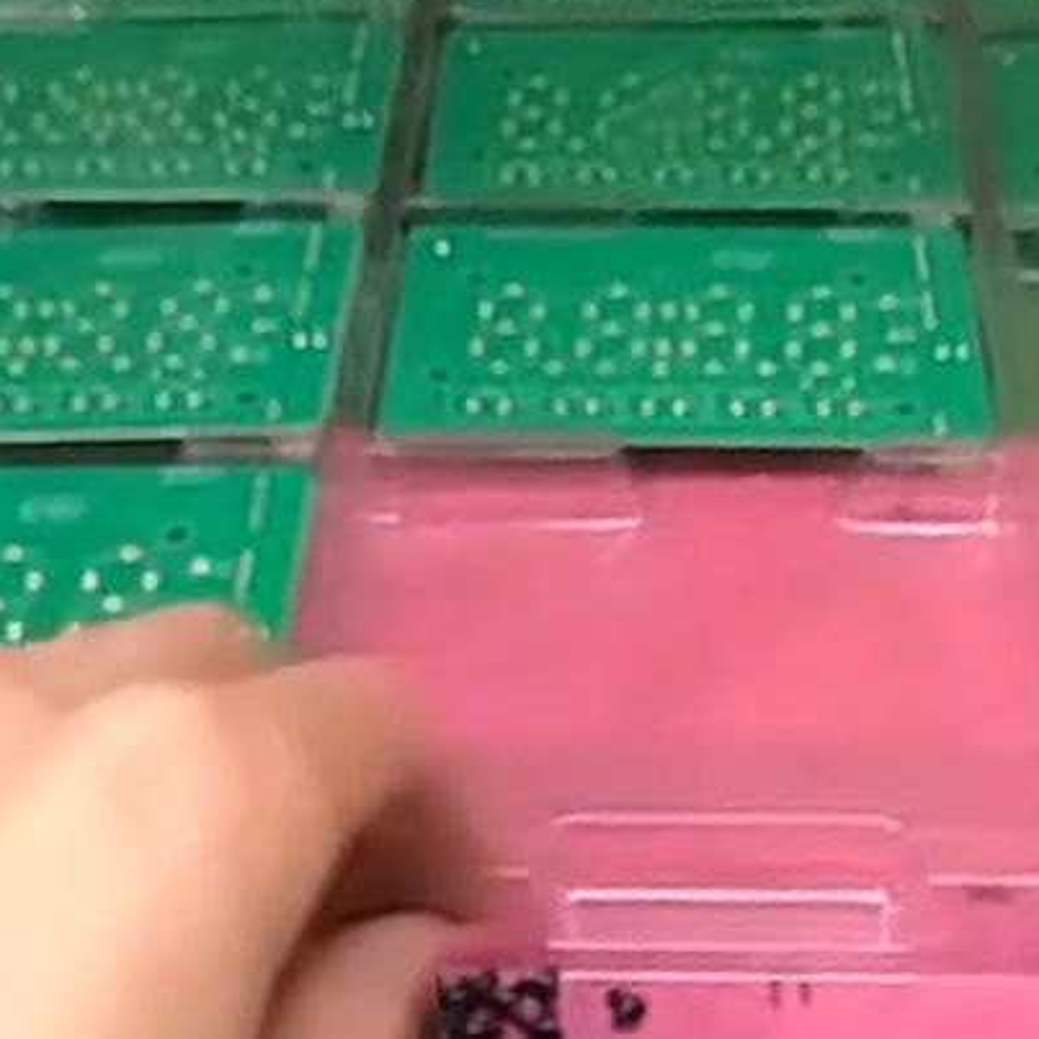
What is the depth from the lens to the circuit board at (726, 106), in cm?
42.5
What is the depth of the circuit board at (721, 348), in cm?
37.2
